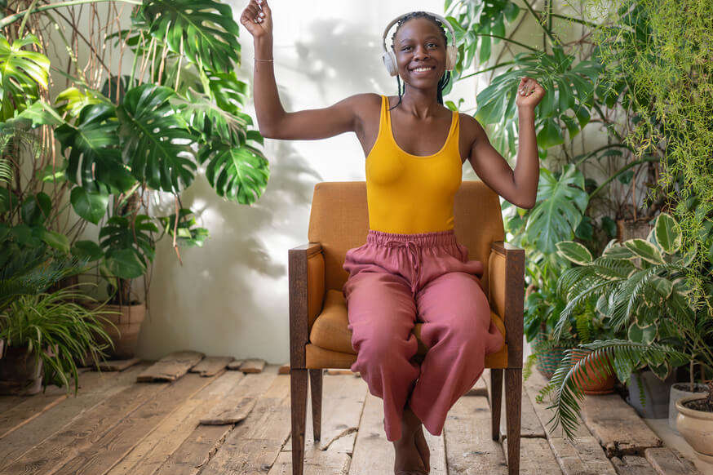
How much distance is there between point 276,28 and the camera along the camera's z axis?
3.62m

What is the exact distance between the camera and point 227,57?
109 inches

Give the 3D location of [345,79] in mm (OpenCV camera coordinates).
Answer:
(-50, -734, 3581)

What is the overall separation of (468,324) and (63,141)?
1688mm

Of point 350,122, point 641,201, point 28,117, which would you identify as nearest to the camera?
point 350,122

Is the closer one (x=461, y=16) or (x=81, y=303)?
(x=461, y=16)

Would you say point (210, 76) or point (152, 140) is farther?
point (210, 76)

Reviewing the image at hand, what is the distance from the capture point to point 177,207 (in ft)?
11.4

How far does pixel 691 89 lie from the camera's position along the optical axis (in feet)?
7.40

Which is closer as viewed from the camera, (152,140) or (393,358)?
(393,358)

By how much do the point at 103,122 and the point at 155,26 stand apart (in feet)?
1.28

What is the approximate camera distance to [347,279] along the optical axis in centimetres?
224

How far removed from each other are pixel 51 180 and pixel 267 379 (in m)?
1.28

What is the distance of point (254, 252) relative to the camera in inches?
145

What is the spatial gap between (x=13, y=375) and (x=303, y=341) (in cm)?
166

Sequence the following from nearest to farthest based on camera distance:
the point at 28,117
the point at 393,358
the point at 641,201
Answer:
the point at 393,358
the point at 28,117
the point at 641,201

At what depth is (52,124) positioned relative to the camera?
9.09ft

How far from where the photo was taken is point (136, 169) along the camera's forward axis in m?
2.78

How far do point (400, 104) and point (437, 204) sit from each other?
31cm

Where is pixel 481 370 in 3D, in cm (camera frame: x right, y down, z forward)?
(30, 32, 183)

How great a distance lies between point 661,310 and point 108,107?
79.8 inches

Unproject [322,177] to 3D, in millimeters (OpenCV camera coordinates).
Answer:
(-157, -282, 3638)

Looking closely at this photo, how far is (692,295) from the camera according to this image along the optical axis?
2.39m
